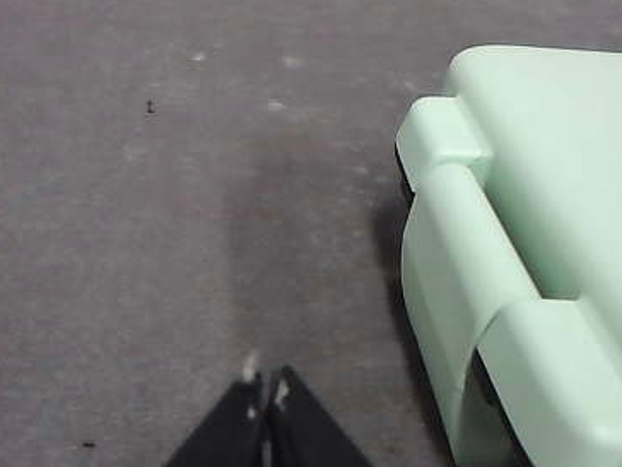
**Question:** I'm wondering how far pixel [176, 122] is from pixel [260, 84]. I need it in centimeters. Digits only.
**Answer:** 7.7

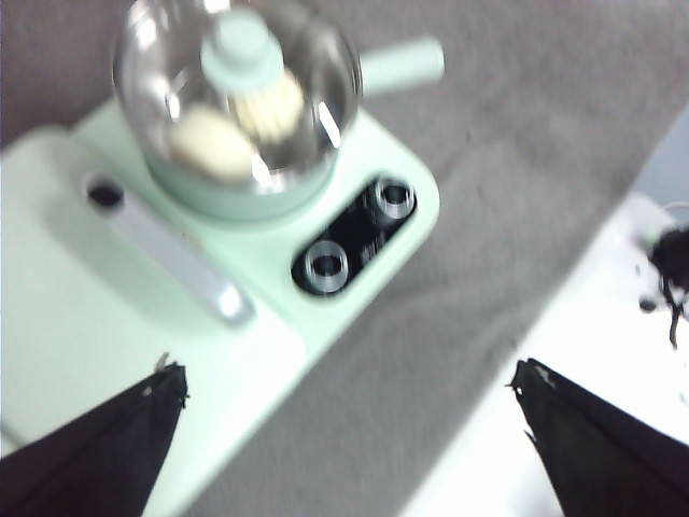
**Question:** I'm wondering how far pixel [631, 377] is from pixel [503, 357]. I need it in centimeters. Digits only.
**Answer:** 13.1

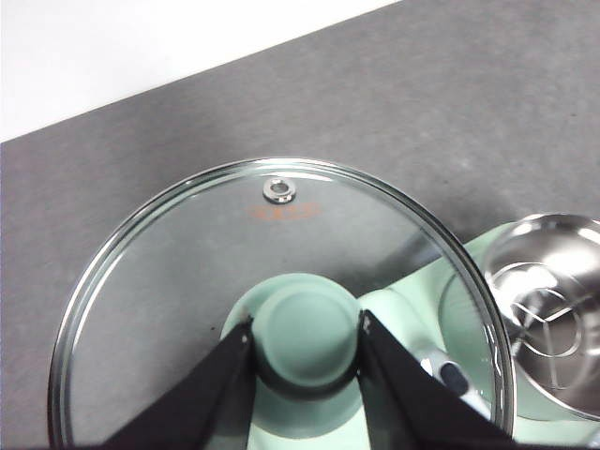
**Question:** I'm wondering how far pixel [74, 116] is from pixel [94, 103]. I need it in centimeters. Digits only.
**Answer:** 3.0

